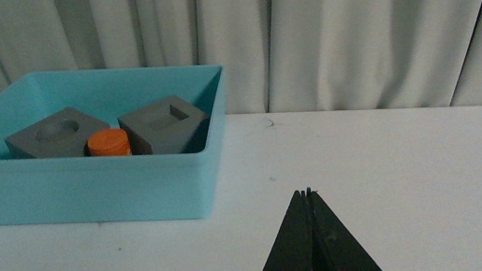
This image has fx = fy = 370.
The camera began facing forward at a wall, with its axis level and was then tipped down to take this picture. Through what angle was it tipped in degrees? 35°.
